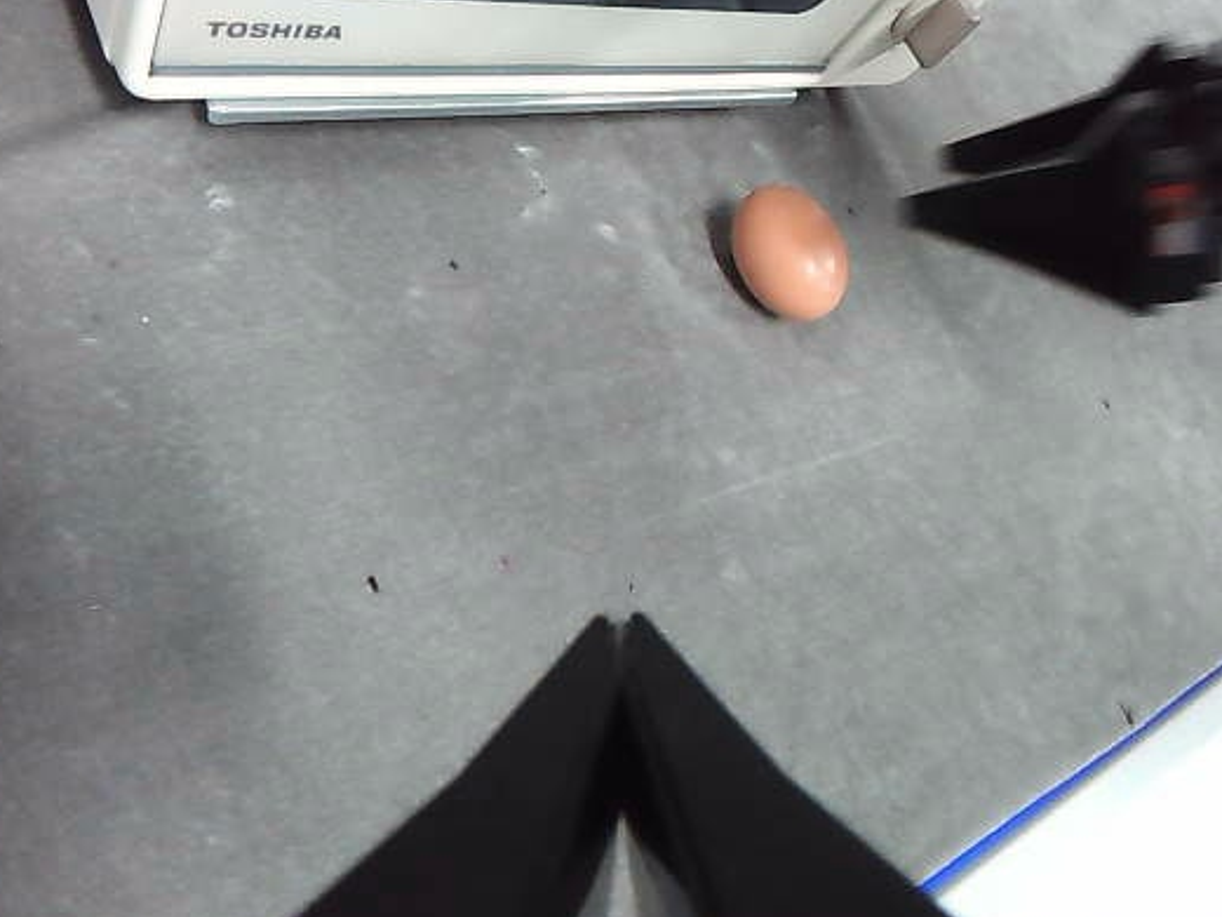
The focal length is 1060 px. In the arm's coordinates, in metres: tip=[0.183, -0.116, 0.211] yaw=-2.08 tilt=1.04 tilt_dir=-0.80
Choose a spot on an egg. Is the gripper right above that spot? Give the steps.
Egg: pixel (790, 255)
Going straight down, the gripper lands at: (286, 915)
Gap right in the picture ≈ 0.153 m
Gap up in the picture ≈ 0.248 m
Picture right, in the arm's axes = (cos(yaw), sin(yaw)) = (cos(-2.08), sin(-2.08)) = (-0.487, -0.873)
Picture up, in the arm's axes = (-sin(yaw), cos(yaw)) = (0.873, -0.487)
Move = gap right · picture right + gap up · picture up = 0.153 · (-0.487, -0.873) + 0.248 · (0.873, -0.487) = (0.142, -0.254) m
Goal = tip + move = (0.183, -0.116) + (0.142, -0.254) = (0.325, -0.370) m
Length of the move = √(0.142² + (-0.254)²) = 0.291 m
Lined up (within 0.02 m)? 0.291 ≥ 0.02, so no
